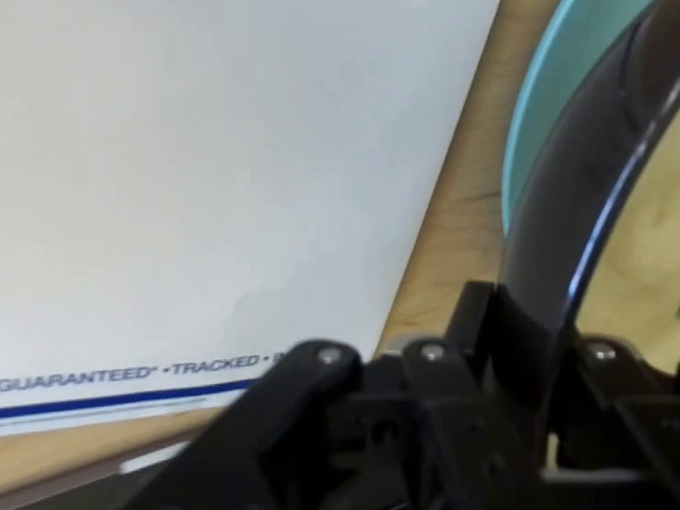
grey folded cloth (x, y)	No grey folded cloth visible.
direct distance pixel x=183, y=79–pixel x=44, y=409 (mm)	149
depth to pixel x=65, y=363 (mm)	270
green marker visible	No.
